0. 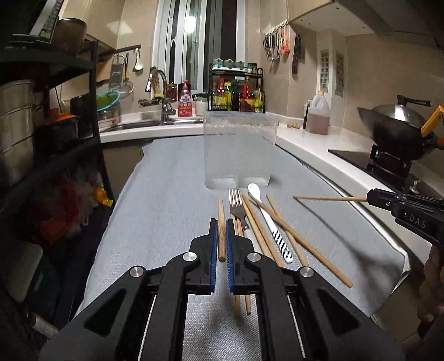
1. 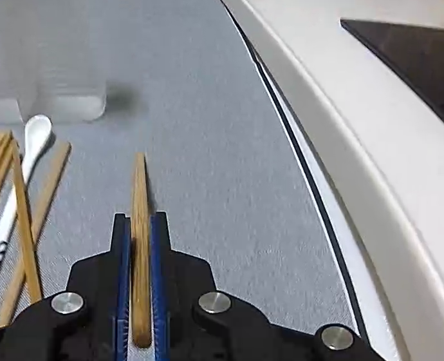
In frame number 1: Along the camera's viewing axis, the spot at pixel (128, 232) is 114 mm out.
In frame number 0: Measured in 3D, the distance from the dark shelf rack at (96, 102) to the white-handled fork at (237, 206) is 800 mm.
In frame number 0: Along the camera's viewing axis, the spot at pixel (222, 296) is 151 mm out.
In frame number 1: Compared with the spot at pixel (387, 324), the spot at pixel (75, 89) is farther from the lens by 120 mm.
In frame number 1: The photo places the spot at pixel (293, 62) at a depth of 329 mm.
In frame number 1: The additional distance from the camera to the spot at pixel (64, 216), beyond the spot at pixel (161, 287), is 159 mm.
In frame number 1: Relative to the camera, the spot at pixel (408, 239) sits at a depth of 185 mm.
